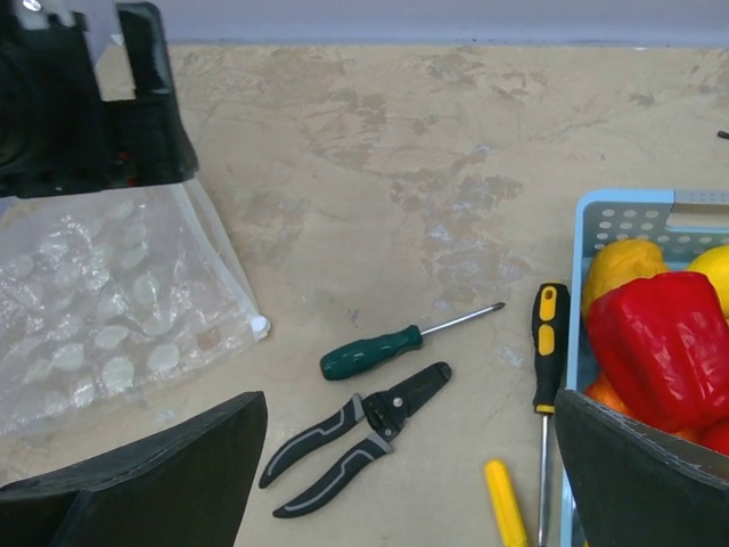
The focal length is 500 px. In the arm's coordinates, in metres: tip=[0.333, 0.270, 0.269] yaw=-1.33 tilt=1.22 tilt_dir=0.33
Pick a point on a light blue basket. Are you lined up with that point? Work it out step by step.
Light blue basket: at (691, 221)
Spot straight below the gripper: (483, 482)
Error right in the image ≈ 0.168 m
Error up in the image ≈ 0.163 m
Image right, in the arm's axes = (cos(yaw), sin(yaw)) = (cos(-1.33), sin(-1.33)) = (0.238, -0.971)
Image up, in the arm's axes = (-sin(yaw), cos(yaw)) = (0.971, 0.238)
Move = error right × image right + error up × image up = 0.168 × (0.238, -0.971) + 0.163 × (0.971, 0.238) = (0.198, -0.124) m
Target = tip + move = (0.333, 0.270) + (0.198, -0.124) = (0.531, 0.146) m
Length of the move = √(0.198² + (-0.124)²) = 0.234 m
Lined up (within 0.02 m)? 0.234 ≥ 0.02, so no
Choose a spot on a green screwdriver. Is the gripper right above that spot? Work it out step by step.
Green screwdriver: at (360, 356)
Spot straight below the gripper: (483, 482)
Error right in the image ≈ -0.089 m
Error up in the image ≈ 0.095 m
Image right, in the arm's axes = (cos(yaw), sin(yaw)) = (cos(-1.33), sin(-1.33)) = (0.238, -0.971)
Image up, in the arm's axes = (-sin(yaw), cos(yaw)) = (0.971, 0.238)
Move = error right × image right + error up × image up = -0.089 × (0.238, -0.971) + 0.095 × (0.971, 0.238) = (0.071, 0.109) m
Target = tip + move = (0.333, 0.270) + (0.071, 0.109) = (0.404, 0.379) m
Length of the move = √(0.071² + 0.109²) = 0.130 m
Lined up (within 0.02 m)? 0.130 ≥ 0.02, so no
